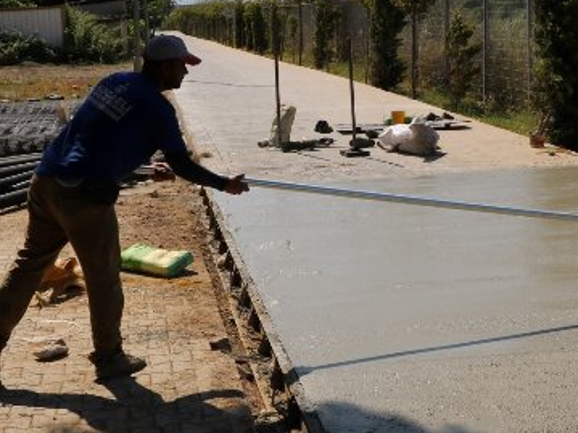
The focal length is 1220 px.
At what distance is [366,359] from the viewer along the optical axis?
227 inches

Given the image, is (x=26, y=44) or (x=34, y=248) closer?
(x=34, y=248)

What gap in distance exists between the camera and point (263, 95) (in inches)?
880

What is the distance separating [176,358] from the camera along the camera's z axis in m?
6.21

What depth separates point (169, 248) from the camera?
922cm

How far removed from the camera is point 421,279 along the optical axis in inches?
287

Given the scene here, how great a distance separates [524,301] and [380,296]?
2.67 feet

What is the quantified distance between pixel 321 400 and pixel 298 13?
33.7m

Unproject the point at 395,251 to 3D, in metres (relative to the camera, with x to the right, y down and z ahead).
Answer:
(0.71, 0.24, 8.12)

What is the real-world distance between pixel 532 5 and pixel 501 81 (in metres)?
2.58

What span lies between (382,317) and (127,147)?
1.73 metres

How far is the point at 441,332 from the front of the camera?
6131 mm

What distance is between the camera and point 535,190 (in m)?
10.3

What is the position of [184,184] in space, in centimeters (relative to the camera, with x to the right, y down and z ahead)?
(-106, -33, 1250)

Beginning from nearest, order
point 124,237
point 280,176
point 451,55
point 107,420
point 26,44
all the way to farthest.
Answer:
point 107,420, point 124,237, point 280,176, point 451,55, point 26,44

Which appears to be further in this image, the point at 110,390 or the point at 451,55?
the point at 451,55

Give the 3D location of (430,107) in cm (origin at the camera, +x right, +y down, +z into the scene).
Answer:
(215, -166, 1841)

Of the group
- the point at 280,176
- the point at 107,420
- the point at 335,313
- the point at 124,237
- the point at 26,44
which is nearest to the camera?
the point at 107,420

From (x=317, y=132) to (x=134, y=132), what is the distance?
9539 millimetres

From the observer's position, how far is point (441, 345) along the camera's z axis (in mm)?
5904

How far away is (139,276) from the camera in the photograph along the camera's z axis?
319 inches

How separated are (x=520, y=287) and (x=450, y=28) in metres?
14.1

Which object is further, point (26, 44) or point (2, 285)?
point (26, 44)
